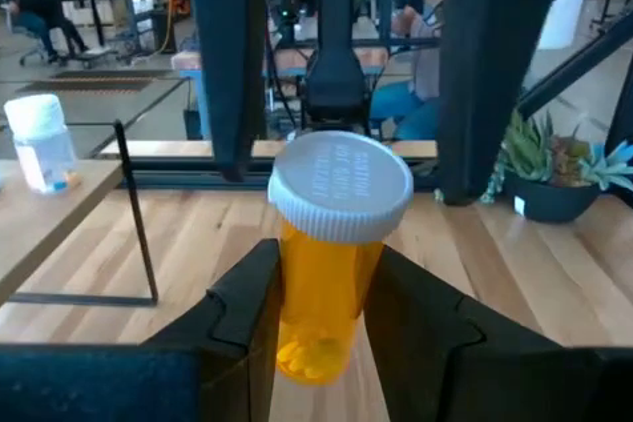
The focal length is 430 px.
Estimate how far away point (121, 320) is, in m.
0.39
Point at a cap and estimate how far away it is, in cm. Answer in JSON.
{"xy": [33, 111], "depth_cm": 27.6}
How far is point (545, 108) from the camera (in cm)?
49.8
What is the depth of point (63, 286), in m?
0.43
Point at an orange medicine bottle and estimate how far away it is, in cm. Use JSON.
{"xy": [341, 183], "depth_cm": 8.1}
